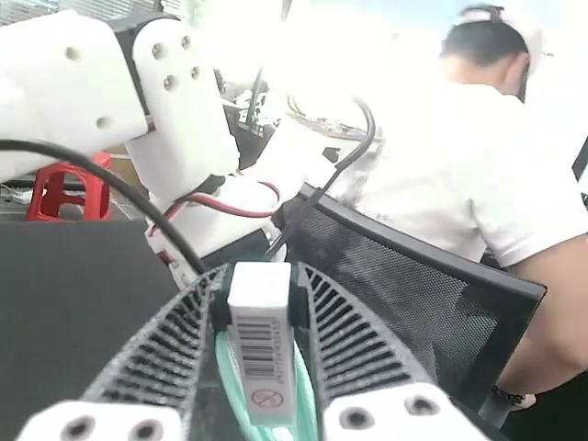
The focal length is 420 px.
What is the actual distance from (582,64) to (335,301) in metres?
2.335

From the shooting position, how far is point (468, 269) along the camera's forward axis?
22.58 inches

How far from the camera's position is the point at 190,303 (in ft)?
0.376

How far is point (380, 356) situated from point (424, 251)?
0.539 metres

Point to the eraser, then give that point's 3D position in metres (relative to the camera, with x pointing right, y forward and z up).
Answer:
[262,353], at (-0.009, 0.132, -0.044)

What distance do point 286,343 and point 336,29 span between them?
2.899 m

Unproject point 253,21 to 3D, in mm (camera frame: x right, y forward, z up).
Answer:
(-251, 2829, 1316)

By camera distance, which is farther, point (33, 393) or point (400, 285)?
point (400, 285)

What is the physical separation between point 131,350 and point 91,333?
0.399m

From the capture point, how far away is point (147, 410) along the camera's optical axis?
75 millimetres

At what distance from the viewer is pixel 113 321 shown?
18.43 inches

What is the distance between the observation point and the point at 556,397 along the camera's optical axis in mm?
1468

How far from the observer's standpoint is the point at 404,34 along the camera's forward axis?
2521 millimetres

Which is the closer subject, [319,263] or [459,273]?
[459,273]

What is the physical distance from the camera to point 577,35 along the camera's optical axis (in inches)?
75.61

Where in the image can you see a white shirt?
(459,174)

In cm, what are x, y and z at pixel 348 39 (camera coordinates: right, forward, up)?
(37.8, 269.0, 113.4)

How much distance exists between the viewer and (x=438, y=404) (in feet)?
0.249

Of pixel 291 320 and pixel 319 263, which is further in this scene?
pixel 319 263
